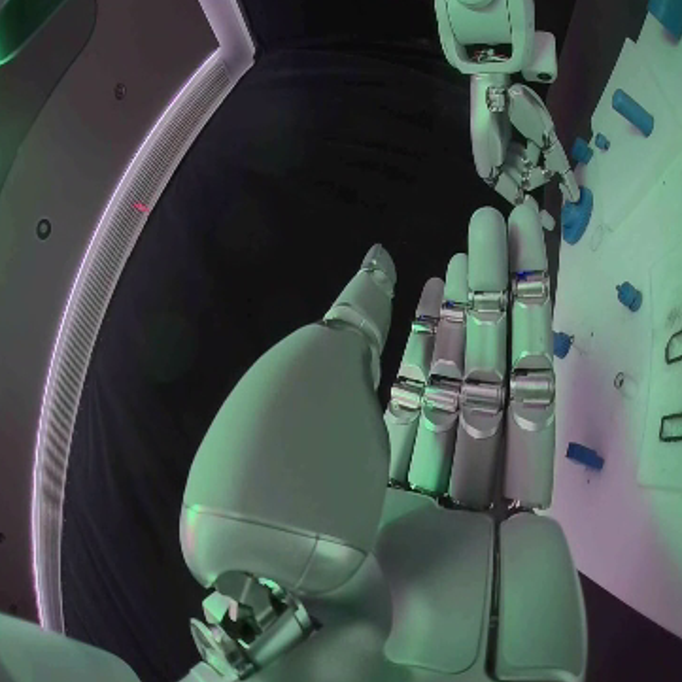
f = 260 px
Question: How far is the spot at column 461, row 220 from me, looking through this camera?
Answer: Approx. 65.1 centimeters.

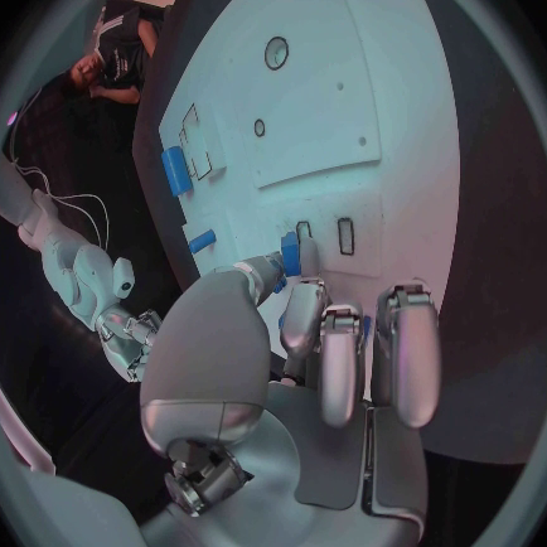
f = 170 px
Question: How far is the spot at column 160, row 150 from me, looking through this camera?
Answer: Approx. 28.8 centimeters.

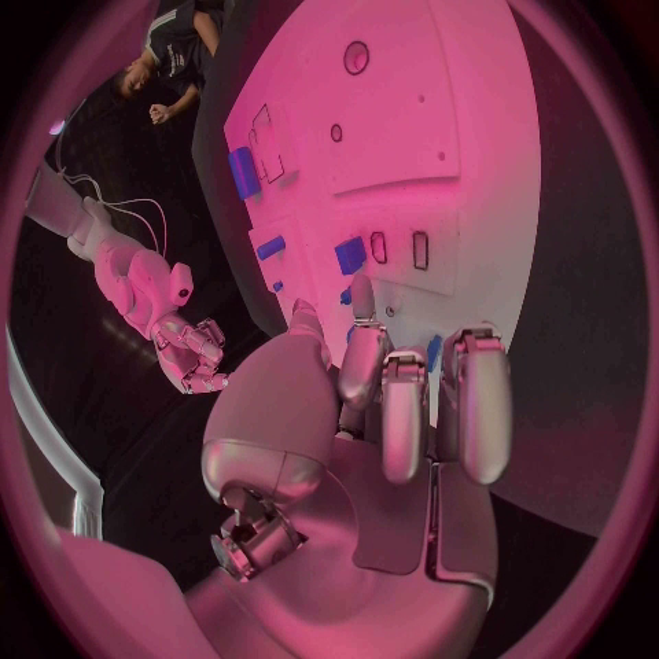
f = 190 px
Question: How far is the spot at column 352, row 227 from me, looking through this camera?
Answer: Approx. 16.2 centimeters.

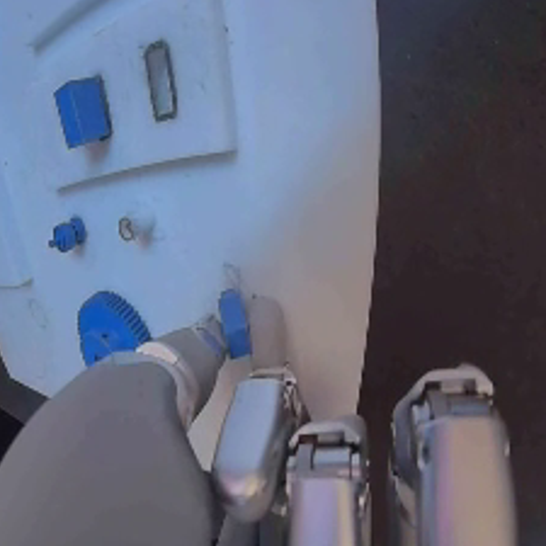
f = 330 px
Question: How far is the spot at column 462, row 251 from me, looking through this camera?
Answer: Approx. 11.7 centimeters.

